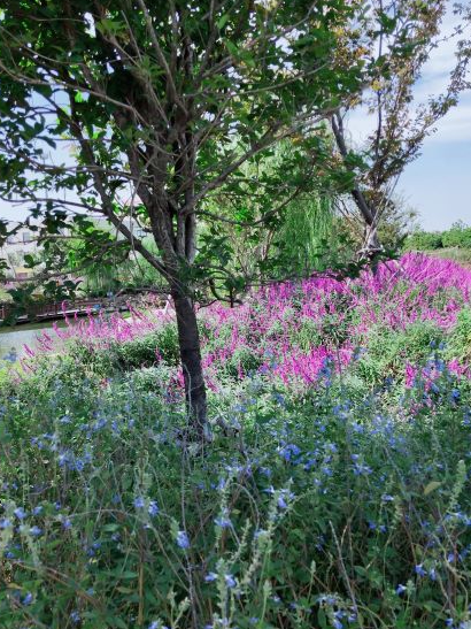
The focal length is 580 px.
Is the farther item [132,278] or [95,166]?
[132,278]

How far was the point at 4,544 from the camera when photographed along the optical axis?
1148 mm

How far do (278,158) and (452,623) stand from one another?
10758 millimetres

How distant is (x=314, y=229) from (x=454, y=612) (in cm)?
1022

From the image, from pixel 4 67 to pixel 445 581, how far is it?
2.43 m

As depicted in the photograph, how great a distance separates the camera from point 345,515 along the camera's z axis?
210 cm

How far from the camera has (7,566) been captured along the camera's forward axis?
2.12 meters

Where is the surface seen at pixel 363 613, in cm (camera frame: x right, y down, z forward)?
(37, 86, 167)

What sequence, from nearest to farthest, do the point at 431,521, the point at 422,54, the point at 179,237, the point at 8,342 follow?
1. the point at 431,521
2. the point at 179,237
3. the point at 422,54
4. the point at 8,342

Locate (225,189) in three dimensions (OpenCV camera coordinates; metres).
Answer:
(-0.06, -0.78, 3.64)

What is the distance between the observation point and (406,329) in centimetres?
556

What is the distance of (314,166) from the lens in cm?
334

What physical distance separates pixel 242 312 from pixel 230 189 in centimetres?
348

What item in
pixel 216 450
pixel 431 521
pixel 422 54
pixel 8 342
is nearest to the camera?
pixel 431 521

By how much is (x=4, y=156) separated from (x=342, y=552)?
2.25 meters

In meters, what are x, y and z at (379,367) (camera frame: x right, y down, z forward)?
(1.22, 0.45, 4.96)

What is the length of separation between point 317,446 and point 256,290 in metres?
5.73

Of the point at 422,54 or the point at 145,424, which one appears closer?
the point at 145,424

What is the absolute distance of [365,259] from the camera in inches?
129

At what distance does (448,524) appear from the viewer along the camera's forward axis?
175 centimetres

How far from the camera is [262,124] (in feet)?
10.2

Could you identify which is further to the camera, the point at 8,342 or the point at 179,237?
the point at 8,342

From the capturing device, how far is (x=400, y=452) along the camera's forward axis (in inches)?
93.2
